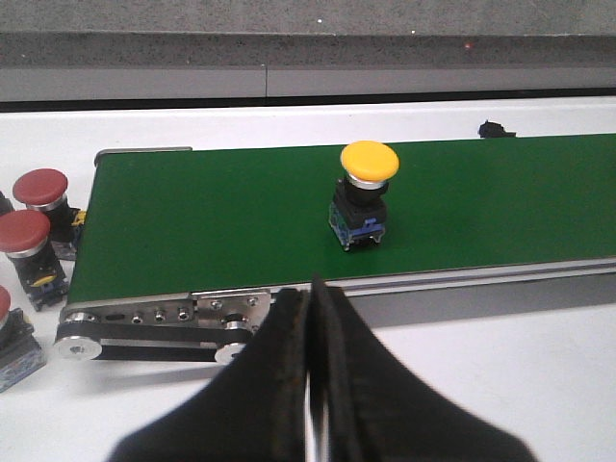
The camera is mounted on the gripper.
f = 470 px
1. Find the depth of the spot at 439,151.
It's 44.0 cm away.
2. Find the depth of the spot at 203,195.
It's 37.5 cm away.
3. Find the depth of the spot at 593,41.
It's 59.4 cm away.
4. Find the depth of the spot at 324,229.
It's 35.9 cm away.
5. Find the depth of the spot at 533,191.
It's 40.9 cm away.
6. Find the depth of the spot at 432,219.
It's 37.5 cm away.
